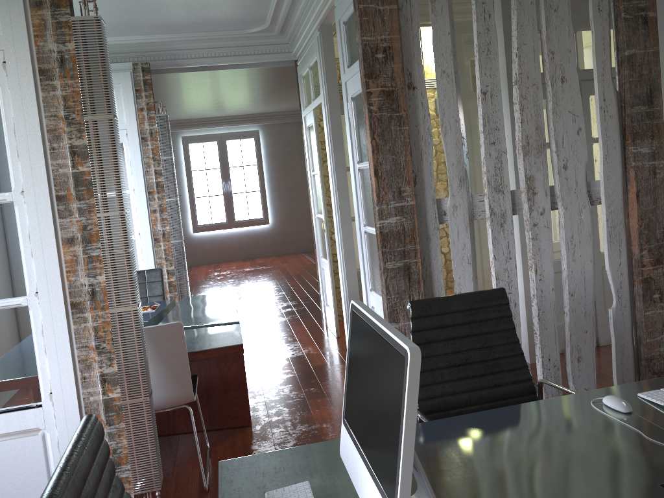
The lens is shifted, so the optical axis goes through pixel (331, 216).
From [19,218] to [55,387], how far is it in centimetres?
71

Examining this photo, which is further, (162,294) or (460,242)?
(162,294)

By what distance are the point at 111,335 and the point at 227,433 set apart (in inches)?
60.1

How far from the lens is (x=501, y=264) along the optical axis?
268 cm

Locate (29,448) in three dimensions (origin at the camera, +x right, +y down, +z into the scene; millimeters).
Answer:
(-1264, 967, 2399)

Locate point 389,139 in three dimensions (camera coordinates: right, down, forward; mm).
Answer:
(250, -337, 2504)

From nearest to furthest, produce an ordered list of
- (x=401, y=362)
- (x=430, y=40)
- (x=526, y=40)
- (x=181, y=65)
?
1. (x=401, y=362)
2. (x=526, y=40)
3. (x=181, y=65)
4. (x=430, y=40)

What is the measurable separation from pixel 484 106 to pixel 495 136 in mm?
146

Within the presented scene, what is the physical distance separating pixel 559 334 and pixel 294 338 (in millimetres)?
2466

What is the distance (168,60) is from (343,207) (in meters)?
2.37

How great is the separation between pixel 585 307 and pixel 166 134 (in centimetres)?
399

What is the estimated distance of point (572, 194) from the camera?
2737mm

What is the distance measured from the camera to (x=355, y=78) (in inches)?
146

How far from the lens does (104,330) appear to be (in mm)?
2401

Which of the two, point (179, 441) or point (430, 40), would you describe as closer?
point (179, 441)

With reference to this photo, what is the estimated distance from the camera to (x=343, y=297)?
489cm

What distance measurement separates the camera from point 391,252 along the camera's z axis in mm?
2532

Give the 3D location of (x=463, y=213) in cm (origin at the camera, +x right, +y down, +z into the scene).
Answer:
(60, -1, 263)

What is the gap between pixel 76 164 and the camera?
235 centimetres

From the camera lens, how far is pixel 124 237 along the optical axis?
238cm

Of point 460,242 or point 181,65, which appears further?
point 181,65

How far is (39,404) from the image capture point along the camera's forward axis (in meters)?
2.39

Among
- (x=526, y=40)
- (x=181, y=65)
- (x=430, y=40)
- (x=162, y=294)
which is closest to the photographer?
(x=526, y=40)
